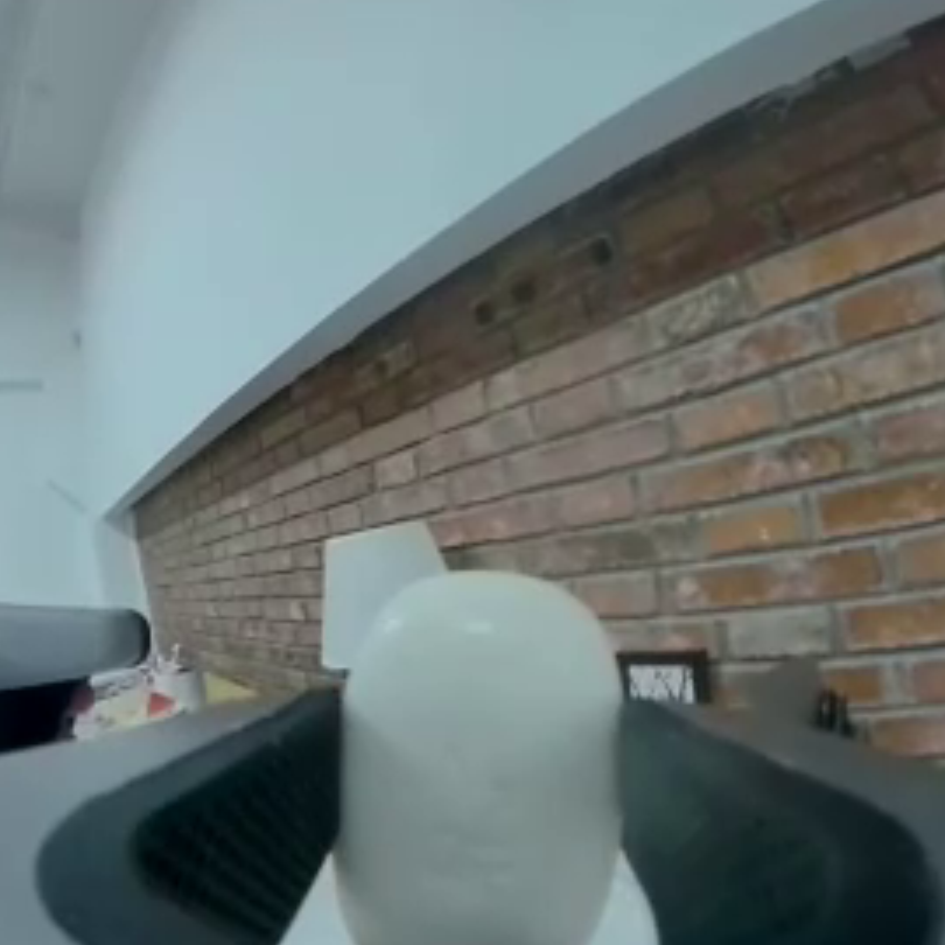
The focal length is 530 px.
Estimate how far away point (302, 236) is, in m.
0.753
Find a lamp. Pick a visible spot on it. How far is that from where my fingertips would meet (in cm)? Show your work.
Where the fingertips would meet: pixel (475, 700), depth ≈ 10.7 cm
Lamp: pixel (369, 565), depth ≈ 65.0 cm
Forward = object depth - fingertip depth = 65.0 - 10.7 = 54.3 cm
Right of the fingertips ≈ -16.8 cm
Down from the fingertips ≈ 9.2 cm
Total distance = √(forward² + right² + down²) = √(54.3² + (-16.8)² + 9.2²) = 57.6 cm
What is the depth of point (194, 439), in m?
1.166
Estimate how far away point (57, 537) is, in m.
1.860
